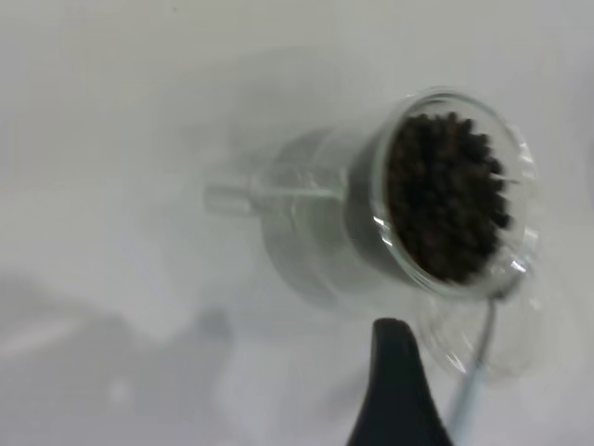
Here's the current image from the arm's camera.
Measured from the camera, is the spoon handle @ column 464, row 400 farther than the coffee cup @ column 445, row 195? (yes/no) Yes.
How far does the surface at column 469, row 34 lie from the point of view of this shot? 0.368 m.
What's the distance from my viewpoint to the surface at column 422, row 136? 0.236 m.
